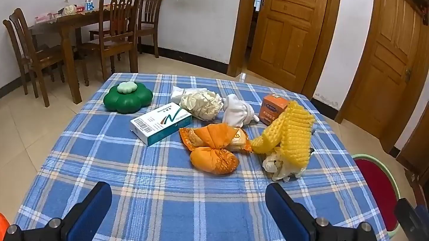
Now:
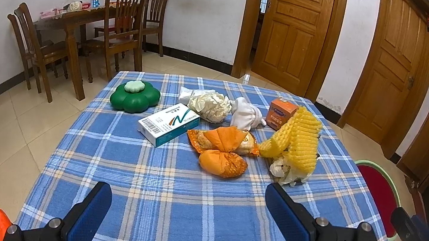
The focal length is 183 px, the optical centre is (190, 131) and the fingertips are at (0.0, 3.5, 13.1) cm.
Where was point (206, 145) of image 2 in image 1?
[197, 142]
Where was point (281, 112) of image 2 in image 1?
[274, 108]
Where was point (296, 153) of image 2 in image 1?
[287, 148]
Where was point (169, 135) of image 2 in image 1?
[161, 134]
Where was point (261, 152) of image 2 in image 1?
[254, 148]
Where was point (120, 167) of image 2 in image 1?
[113, 166]
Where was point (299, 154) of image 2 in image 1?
[291, 149]
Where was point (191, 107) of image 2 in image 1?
[183, 106]
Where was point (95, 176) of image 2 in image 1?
[89, 176]
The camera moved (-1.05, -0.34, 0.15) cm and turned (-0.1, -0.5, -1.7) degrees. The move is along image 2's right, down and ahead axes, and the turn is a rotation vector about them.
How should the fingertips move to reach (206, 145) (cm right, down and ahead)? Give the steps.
In image 1: (197, 142)
Lens distortion: small
Without the rotation = (197, 142) rotated by (0.1, 0.5, 1.7) degrees = (198, 142)
Disparity in x = 198 - 206 = -8 px, too small to triangulate
Estimated depth ~ 25.6 cm
Right of the camera = (x - centre x) * depth / focal length = (206 - 190) * 25.6 / 183 = 2.2 cm
Down from the camera = (y - centre y) * depth / focal length = (145 - 131) * 25.6 / 183 = 2.0 cm
Offset = (right, down, depth) - fingertips = (2.2, 2.0, 25.6) - (0.0, 3.5, 13.1) = (2.2, -1.5, 12.5) cm
Between the fingers? no
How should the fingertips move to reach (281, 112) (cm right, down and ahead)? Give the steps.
In image 1: (274, 108)
Lens distortion: too large to triangulate
Estimated depth ~ 30.2 cm
Right of the camera ~ 16.7 cm
Down from the camera ~ -3.4 cm
Offset = (right, down, depth) - fingertips = (16.7, -3.4, 30.2) - (0.0, 3.5, 13.1) = (16.7, -6.9, 17.1) cm
Between the fingers? no
